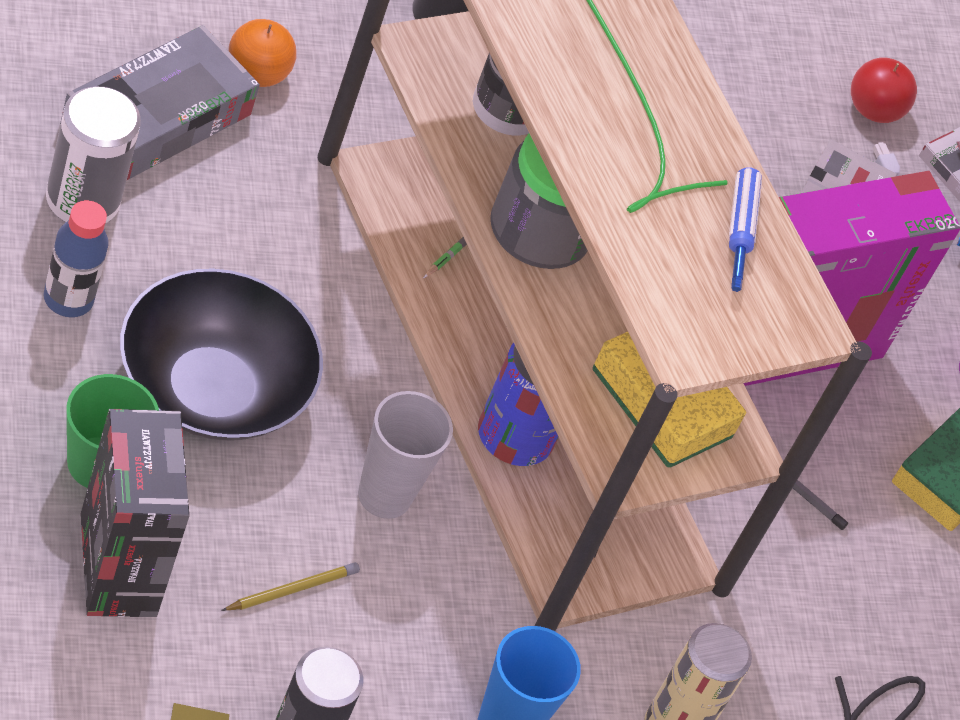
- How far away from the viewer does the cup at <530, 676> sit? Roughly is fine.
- From the lens, the cup at <530, 676> is about 2.6 metres away.
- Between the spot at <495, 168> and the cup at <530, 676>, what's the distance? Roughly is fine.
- The actual distance between the spot at <495, 168> and the cup at <530, 676> is close to 0.4 metres.
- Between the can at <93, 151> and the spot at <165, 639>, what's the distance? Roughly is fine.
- The direct distance between the can at <93, 151> and the spot at <165, 639> works out to 0.4 metres.
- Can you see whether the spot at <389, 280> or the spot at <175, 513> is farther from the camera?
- Of the spot at <389, 280> and the spot at <175, 513>, the more remote from the camera is the spot at <389, 280>.
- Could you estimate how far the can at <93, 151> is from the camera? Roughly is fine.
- The camera sees the can at <93, 151> at a depth of 2.7 metres.
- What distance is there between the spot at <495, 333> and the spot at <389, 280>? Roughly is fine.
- The 3D distance between the spot at <495, 333> and the spot at <389, 280> comes to 0.1 metres.
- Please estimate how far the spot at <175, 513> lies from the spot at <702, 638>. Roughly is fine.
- The distance from the spot at <175, 513> to the spot at <702, 638> is 0.4 metres.
